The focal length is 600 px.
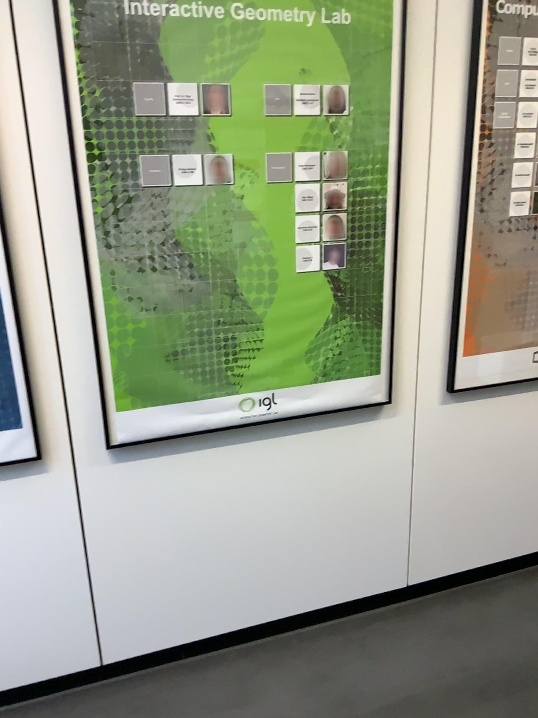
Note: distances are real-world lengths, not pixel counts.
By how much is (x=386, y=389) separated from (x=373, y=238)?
509 mm

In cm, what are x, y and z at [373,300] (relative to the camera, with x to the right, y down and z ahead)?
(32, -16, 184)

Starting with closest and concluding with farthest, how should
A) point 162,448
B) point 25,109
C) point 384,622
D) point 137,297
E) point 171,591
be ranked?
point 25,109, point 137,297, point 162,448, point 171,591, point 384,622

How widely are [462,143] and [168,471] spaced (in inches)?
52.8

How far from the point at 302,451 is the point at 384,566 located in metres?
0.62

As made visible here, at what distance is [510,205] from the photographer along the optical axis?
1.89 m

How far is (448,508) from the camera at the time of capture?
2.21 m

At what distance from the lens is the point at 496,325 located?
2.02 meters

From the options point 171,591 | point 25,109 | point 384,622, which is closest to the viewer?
point 25,109

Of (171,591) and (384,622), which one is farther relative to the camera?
(384,622)

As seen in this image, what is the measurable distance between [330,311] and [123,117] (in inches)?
31.1

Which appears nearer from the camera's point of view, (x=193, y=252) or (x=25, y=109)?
(x=25, y=109)

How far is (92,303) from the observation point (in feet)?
5.23

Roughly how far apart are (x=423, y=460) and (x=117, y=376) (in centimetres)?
112

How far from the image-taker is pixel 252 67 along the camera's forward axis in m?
1.55

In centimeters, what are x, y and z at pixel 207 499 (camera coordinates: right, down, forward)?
(-19, 47, 189)

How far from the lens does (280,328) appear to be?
1.77m

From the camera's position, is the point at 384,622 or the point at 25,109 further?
the point at 384,622

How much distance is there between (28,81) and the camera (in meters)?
1.41

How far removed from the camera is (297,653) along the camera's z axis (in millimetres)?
2043

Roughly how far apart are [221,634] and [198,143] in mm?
1601

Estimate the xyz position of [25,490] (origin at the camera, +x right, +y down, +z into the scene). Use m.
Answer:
(-0.69, 0.40, 1.69)

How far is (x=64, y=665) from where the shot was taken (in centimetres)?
188
